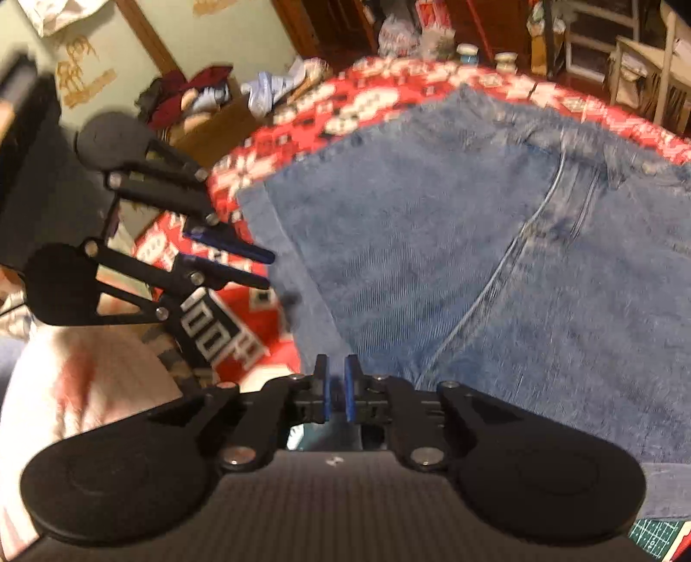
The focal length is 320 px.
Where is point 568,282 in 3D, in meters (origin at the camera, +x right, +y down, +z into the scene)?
(0.153, -0.001, 0.168)

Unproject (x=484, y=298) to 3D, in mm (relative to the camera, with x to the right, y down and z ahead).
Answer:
(95, 9, 187)

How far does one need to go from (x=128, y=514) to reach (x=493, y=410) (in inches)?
3.19

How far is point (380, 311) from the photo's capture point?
0.213 metres

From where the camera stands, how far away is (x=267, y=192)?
331mm

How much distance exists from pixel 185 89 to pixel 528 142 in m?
1.251

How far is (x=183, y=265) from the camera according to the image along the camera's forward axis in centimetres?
16.2

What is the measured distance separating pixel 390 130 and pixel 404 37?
75.01 inches

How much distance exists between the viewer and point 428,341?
0.188 metres

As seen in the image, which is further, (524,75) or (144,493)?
(524,75)

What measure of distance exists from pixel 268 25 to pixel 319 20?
120.0 cm

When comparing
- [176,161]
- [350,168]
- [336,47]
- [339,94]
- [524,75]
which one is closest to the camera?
[176,161]

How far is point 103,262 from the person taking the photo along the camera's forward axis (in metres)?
0.132

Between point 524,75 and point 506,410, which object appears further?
point 524,75

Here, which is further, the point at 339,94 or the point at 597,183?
the point at 339,94

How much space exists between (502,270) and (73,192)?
0.261 metres

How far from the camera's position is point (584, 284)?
0.533 ft

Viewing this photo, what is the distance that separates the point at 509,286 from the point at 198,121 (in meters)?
1.177

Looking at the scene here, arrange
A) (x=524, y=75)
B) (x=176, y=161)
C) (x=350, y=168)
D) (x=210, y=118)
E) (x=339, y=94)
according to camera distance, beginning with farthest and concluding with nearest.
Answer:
(x=524, y=75)
(x=210, y=118)
(x=339, y=94)
(x=350, y=168)
(x=176, y=161)

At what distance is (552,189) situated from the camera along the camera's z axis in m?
0.207

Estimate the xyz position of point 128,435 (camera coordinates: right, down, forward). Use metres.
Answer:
(-0.043, 0.032, 0.052)

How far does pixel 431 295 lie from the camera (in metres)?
0.204

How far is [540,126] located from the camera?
250mm
